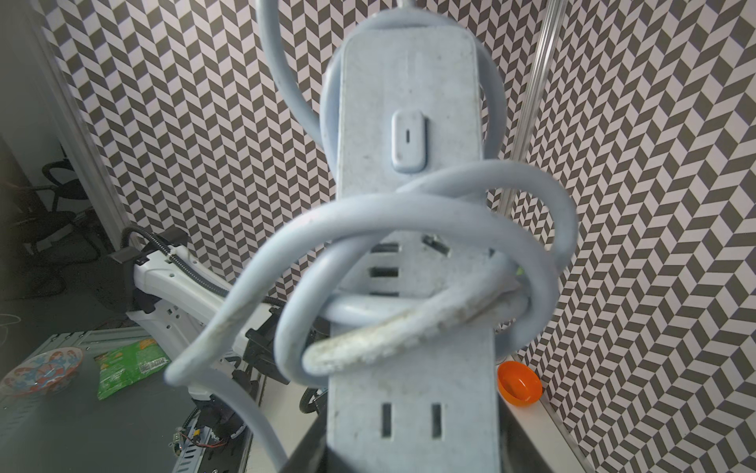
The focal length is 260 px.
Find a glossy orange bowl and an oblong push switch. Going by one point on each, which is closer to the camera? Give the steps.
Glossy orange bowl: pixel (521, 390), depth ≈ 68.8 cm
Oblong push switch: pixel (408, 120), depth ≈ 7.9 cm
Compare the depths: 7.9 < 68.8
Closer to the camera: oblong push switch
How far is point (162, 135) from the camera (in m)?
0.576
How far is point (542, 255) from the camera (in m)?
0.070
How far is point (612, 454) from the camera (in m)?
0.065
